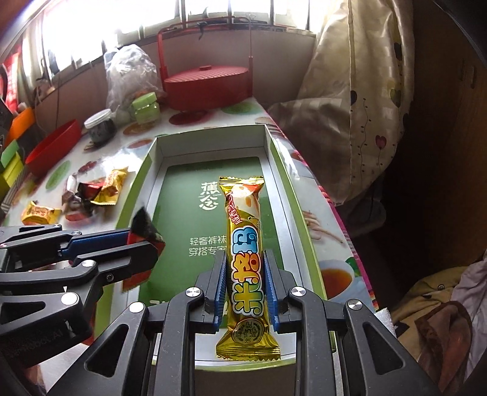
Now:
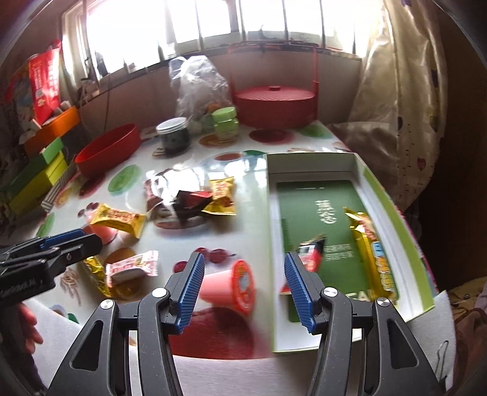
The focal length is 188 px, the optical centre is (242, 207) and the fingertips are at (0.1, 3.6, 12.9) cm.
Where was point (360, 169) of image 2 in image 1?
[268, 142]
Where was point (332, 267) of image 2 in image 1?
[191, 264]
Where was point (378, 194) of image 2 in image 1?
[279, 169]
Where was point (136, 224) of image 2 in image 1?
[51, 218]
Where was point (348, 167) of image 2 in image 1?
[258, 142]
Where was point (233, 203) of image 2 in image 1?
[118, 191]
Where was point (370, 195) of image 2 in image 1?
[274, 172]
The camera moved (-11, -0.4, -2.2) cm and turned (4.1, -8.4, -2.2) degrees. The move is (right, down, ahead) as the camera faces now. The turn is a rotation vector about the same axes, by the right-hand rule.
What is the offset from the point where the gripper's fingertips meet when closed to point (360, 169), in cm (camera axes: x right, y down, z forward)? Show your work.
Same point in image 1: (268, 142)
Lens distortion: too large to triangulate
Depth by eye ≈ 23.7 cm
Right of the camera ≈ 17.6 cm
Down from the camera ≈ -5.7 cm
Offset = (right, down, depth) − fingertips = (17.6, -5.7, 23.7) − (0.1, 3.6, 12.9) = (17.5, -9.3, 10.8) cm
Would the fingertips close on that exact spot? no
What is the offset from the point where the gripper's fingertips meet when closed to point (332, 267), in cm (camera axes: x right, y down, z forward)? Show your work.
Same point in image 1: (191, 264)
Lens distortion: too large to triangulate
Depth by eye ≈ 16.6 cm
Right of the camera ≈ 9.0 cm
Down from the camera ≈ 6.0 cm
Offset = (right, down, depth) − fingertips = (9.0, 6.0, 16.6) − (0.1, 3.6, 12.9) = (8.9, 2.4, 3.7) cm
Would the fingertips close on that exact spot? no
